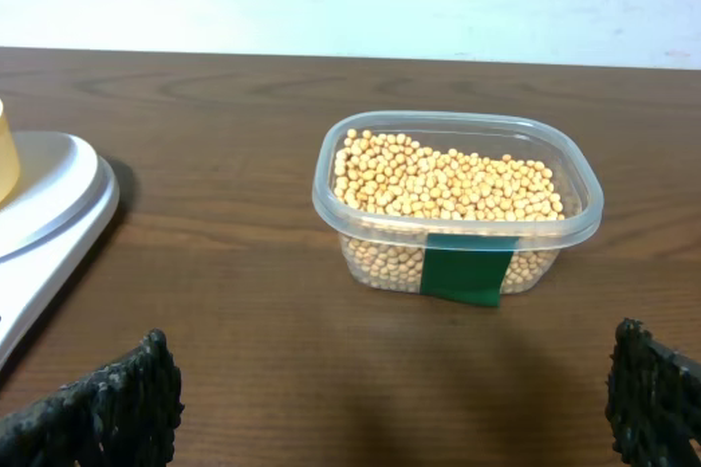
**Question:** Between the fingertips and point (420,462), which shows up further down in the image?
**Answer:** Point (420,462).

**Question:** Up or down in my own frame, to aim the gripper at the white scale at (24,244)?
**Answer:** Down.

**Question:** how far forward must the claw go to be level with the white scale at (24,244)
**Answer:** 0.149 m.

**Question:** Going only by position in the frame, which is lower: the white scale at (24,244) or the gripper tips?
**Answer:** The gripper tips.

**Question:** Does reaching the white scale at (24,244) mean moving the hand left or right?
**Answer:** Left.

